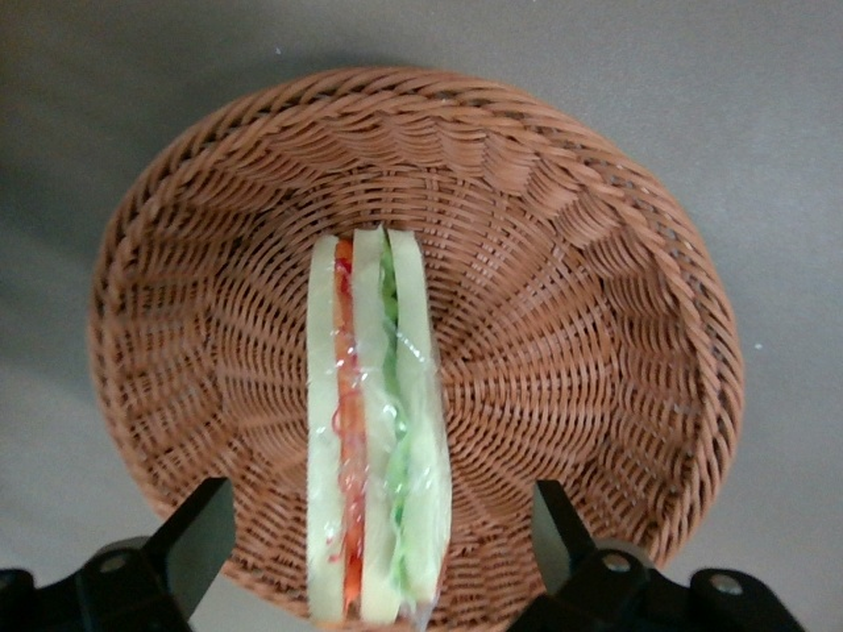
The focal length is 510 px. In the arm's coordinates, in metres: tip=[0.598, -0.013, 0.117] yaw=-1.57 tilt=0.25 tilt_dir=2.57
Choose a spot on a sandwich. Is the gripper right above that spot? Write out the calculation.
Sandwich: at (374, 435)
Going straight down, the gripper lands at: (402, 436)
Error right in the image ~ -0.010 m
Error up in the image ~ 0.001 m
Image right, in the arm's axes = (cos(yaw), sin(yaw)) = (cos(-1.57), sin(-1.57)) = (0.001, -1.000)
Image up, in the arm's axes = (-sin(yaw), cos(yaw)) = (1.000, 0.001)
Move = error right * image right + error up * image up = -0.010 * (0.001, -1.000) + 0.001 * (1.000, 0.001) = (0.001, 0.010) m
Target = tip + move = (0.598, -0.013) + (0.001, 0.010) = (0.599, -0.003) m
Length of the move = sqrt(0.001**2 + 0.010**2) = 0.010 m
Lined up (within 0.02 m)? 0.010 < 0.02, so yes
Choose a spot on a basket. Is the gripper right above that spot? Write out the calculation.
Basket: at (618, 395)
Going straight down, the gripper lands at: (402, 436)
Error right in the image ~ 0.095 m
Error up in the image ~ -0.018 m (as if seen from straight overhead; perspective puts the point's pixel above the landing spot)
Image right, in the arm's axes = (cos(yaw), sin(yaw)) = (cos(-1.57), sin(-1.57)) = (0.001, -1.000)
Image up, in the arm's axes = (-sin(yaw), cos(yaw)) = (1.000, 0.001)
Move = error right * image right + error up * image up = 0.095 * (0.001, -1.000) + (-0.018) * (1.000, 0.001) = (-0.018, -0.095) m
Target = tip + move = (0.598, -0.013) + (-0.018, -0.095) = (0.580, -0.108) m
Length of the move = sqrt((-0.018)**2 + (-0.095)**2) = 0.097 m
Lined up (within 0.02 m)? 0.097 >= 0.02, so no
